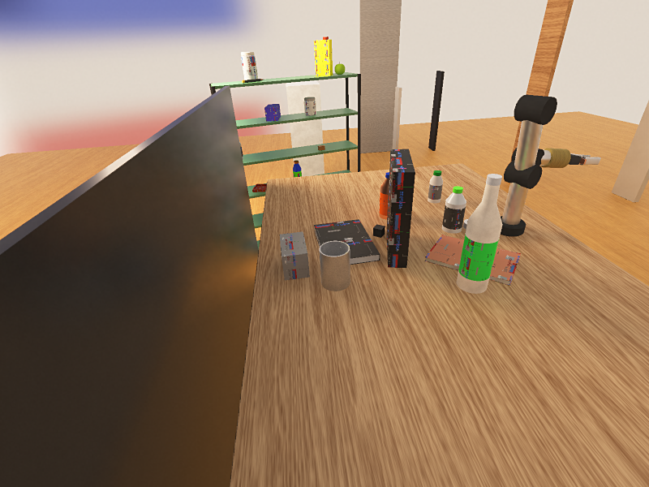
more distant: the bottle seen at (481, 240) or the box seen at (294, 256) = box
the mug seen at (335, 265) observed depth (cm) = 86.5
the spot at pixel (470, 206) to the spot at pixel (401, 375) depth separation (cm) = 64.3
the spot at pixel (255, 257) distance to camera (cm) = 178.3
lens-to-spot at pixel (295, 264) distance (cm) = 93.7
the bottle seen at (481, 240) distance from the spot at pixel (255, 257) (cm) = 123.2
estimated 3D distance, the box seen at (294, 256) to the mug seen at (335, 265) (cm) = 12.6
